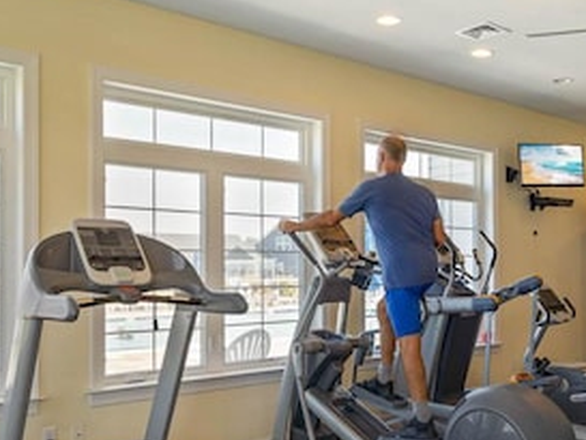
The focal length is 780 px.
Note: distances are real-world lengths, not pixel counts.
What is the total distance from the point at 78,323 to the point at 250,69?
6.81ft

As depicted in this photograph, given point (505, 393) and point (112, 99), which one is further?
point (112, 99)

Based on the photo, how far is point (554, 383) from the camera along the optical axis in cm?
593

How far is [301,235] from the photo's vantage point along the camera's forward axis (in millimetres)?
5025

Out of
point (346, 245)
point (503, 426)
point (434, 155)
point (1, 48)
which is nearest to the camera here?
point (503, 426)

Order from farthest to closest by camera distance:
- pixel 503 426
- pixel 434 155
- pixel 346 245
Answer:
1. pixel 434 155
2. pixel 346 245
3. pixel 503 426

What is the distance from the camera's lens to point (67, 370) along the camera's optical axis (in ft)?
14.8

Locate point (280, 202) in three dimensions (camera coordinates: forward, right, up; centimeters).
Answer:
(574, -8, 12)

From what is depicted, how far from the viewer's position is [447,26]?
5.27 meters

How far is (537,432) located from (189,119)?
3.08m

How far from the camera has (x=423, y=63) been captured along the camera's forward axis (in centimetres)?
619

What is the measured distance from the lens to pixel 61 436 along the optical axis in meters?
4.48

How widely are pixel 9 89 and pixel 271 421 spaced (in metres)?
2.71

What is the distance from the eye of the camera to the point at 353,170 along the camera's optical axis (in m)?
6.00

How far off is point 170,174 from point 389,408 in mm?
2074

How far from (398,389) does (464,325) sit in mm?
655

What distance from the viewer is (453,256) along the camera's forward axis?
5.32 m

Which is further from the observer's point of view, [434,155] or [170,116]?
[434,155]

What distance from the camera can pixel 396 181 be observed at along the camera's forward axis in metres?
4.76

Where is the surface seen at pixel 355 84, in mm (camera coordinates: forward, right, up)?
(6115, 499, 1049)

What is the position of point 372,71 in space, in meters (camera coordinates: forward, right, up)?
(6.26, 0.65, 1.18)

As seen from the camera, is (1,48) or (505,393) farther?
(1,48)

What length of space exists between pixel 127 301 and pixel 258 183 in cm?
215
